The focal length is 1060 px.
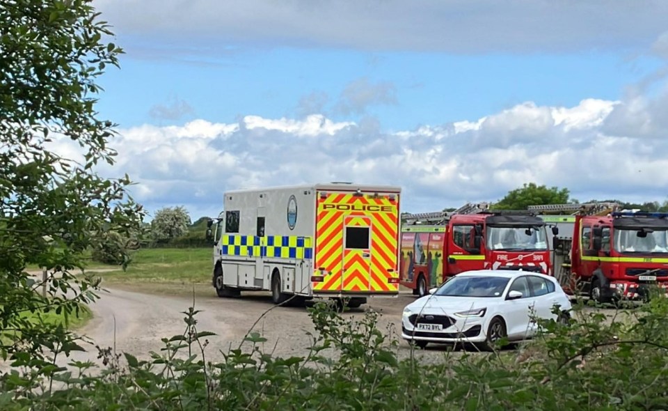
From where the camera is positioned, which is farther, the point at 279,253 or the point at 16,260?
the point at 279,253

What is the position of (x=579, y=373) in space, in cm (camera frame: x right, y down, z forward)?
(127, 87, 550)

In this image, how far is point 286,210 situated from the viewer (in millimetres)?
27594

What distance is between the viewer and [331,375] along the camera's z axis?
15.7 feet

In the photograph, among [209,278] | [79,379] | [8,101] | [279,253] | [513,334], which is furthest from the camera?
[209,278]

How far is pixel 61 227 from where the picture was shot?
19.4ft

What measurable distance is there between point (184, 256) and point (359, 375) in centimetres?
5733

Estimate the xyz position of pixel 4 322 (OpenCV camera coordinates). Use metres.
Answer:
(-1.83, 0.65, 5.90)

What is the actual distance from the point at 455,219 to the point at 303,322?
10.6 metres

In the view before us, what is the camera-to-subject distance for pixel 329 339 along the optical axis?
5.55 m

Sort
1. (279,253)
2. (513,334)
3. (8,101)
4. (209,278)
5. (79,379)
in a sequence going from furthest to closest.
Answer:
(209,278)
(279,253)
(513,334)
(8,101)
(79,379)

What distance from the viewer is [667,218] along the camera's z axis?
103ft

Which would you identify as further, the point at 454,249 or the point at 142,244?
the point at 454,249

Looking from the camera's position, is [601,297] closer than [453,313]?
No

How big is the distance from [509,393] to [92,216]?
2584mm

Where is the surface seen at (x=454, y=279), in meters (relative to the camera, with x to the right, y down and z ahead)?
(2.32, 1.42, 20.41)

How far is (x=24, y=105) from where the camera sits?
6.08 m

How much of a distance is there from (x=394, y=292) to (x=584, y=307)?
782 inches

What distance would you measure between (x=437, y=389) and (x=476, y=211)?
99.4ft

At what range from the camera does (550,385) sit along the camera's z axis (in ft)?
17.2

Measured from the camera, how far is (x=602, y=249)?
30.9 m

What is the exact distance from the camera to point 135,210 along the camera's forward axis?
20.1 ft

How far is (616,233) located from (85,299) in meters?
26.2
